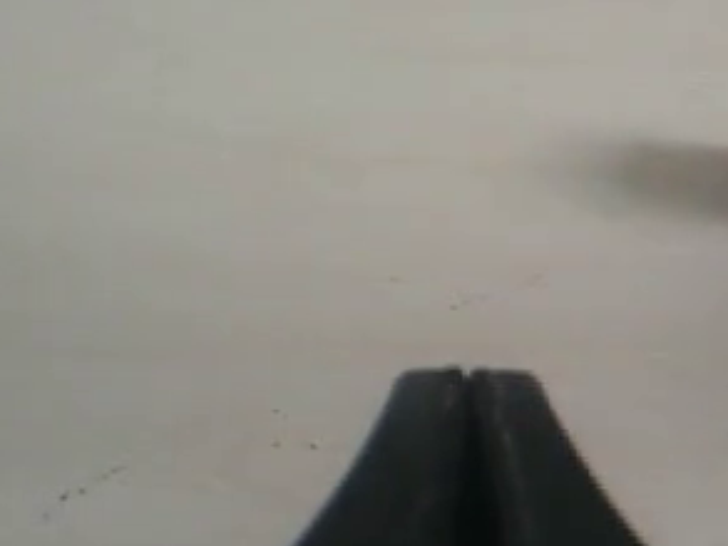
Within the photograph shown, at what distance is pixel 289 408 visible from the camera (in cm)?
35.4

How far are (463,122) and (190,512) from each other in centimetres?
18.8

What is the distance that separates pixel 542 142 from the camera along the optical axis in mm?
443

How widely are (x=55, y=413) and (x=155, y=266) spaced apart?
6.2 centimetres

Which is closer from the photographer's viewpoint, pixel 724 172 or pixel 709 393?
pixel 709 393

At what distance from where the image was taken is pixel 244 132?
0.45 meters

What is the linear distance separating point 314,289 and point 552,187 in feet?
0.31

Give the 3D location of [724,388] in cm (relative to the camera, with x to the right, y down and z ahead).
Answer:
(10.4, 3.3, 35.2)

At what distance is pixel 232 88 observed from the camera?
1.565ft

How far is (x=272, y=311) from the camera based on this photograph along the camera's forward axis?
1.256ft

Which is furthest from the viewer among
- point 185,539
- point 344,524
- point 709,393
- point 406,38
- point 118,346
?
point 406,38

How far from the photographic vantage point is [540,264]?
39.4 cm

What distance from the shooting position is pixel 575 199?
41.8 centimetres

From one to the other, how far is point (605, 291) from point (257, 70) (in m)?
0.18

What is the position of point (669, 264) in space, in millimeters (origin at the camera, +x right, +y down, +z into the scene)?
(99, -2, 392)

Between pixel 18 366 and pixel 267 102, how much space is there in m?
0.15

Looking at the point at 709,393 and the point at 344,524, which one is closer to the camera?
the point at 344,524

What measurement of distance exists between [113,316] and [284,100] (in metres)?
0.12

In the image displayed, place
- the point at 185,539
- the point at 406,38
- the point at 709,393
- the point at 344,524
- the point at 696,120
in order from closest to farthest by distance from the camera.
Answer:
the point at 344,524 → the point at 185,539 → the point at 709,393 → the point at 696,120 → the point at 406,38

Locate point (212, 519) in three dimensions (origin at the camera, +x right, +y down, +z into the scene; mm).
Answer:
(-38, 63, 328)

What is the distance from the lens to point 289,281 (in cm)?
39.3

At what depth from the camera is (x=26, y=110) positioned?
470 millimetres

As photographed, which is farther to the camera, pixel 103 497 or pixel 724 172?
pixel 724 172
